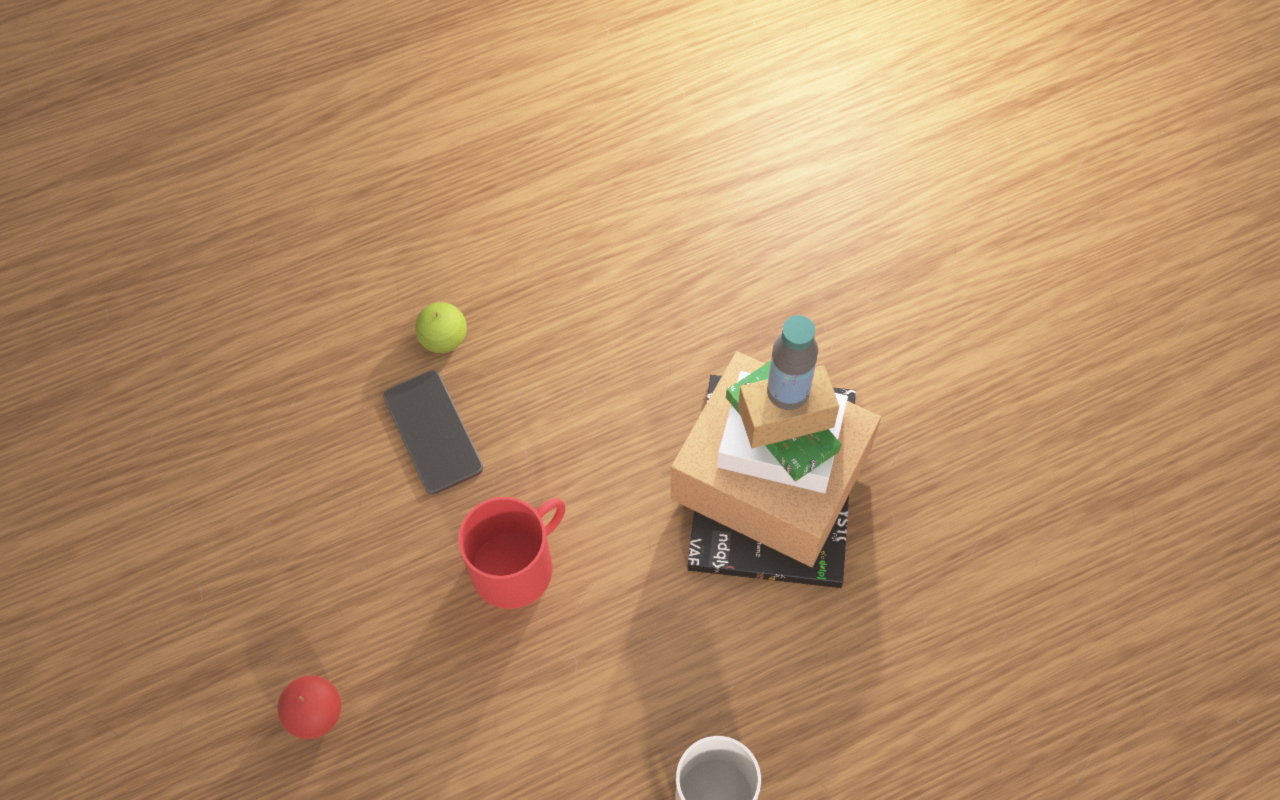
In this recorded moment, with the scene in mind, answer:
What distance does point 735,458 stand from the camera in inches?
56.76

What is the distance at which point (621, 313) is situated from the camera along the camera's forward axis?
1688mm

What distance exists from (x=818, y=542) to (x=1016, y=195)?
0.582 meters

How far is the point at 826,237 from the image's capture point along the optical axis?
1.731 meters

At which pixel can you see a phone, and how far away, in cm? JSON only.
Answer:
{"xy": [433, 432], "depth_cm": 161.2}

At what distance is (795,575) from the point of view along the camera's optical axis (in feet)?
4.972

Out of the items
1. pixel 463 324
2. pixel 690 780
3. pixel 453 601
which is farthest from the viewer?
pixel 463 324

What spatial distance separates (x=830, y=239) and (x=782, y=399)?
16.96 inches

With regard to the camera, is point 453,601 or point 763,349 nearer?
point 453,601

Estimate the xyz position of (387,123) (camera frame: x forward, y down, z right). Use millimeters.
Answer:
(1820, -360, -329)

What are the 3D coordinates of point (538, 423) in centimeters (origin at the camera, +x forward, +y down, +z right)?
(162.4, 2.7, -11.8)

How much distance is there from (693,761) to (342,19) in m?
1.108

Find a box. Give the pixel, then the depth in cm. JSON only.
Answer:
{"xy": [787, 423], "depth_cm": 138.3}

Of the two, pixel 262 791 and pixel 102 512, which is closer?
pixel 262 791

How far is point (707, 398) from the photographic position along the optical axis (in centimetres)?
161.3

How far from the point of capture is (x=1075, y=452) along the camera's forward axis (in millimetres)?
1597

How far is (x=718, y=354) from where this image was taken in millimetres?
1661

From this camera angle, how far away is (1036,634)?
4.931 feet

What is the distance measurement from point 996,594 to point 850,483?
0.205 metres
